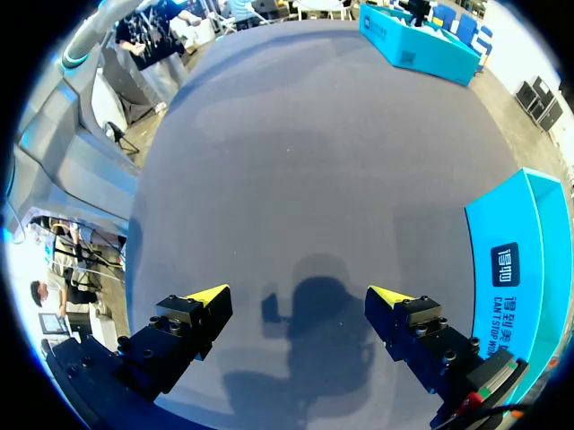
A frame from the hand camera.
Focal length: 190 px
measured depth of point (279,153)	27.9cm
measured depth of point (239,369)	19.7cm
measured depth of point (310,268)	22.8cm
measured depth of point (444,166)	24.4cm
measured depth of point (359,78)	31.9cm
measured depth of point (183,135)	32.6cm
